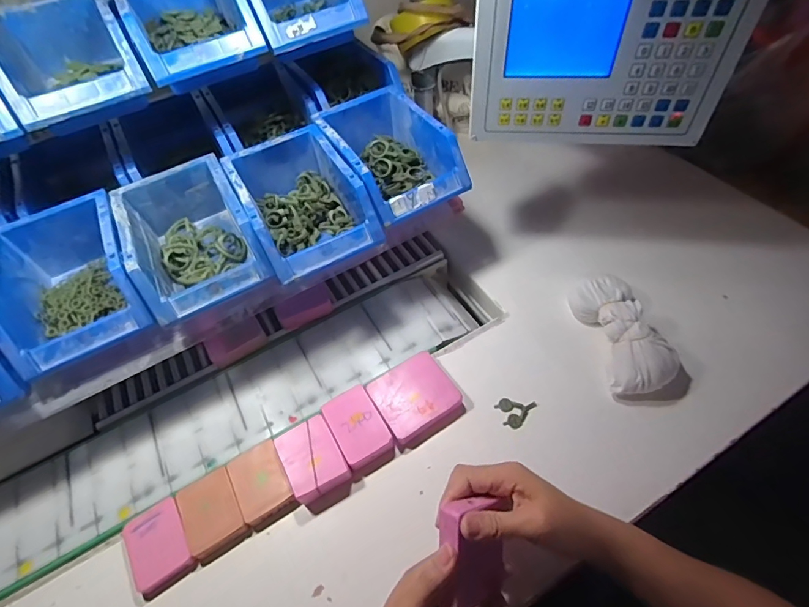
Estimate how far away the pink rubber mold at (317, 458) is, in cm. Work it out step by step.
Opposite edges: (293, 427), (334, 504)
Real span ≈ 9.1 cm
Span in pixels = √((334 - 293)² + (504 - 427)²) = 87 px
Focal length ≈ 430 px
Distance from the camera = focal length × real span / span in pixels = 430 × 9.1 / 87 = 45.0 cm
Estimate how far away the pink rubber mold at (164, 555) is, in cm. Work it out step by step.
Opposite edges: (142, 513), (170, 586)
Real span ≈ 7.7 cm
Span in pixels = √((170 - 142)² + (586 - 513)²) = 78 px
Distance from the camera = focal length × real span / span in pixels = 430 × 7.7 / 78 = 42.4 cm
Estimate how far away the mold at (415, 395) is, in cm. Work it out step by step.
Opposite edges: (384, 421), (452, 379)
Real span ≈ 9.1 cm
Span in pixels = √((452 - 384)² + (421 - 379)²) = 80 px
Distance from the camera = focal length × real span / span in pixels = 430 × 9.1 / 80 = 48.9 cm
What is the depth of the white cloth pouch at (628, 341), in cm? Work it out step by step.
Opposite edges: (592, 278), (650, 394)
Real span ≈ 15.1 cm
Span in pixels = √((650 - 592)² + (394 - 278)²) = 130 px
Distance from the camera = focal length × real span / span in pixels = 430 × 15.1 / 130 = 49.9 cm
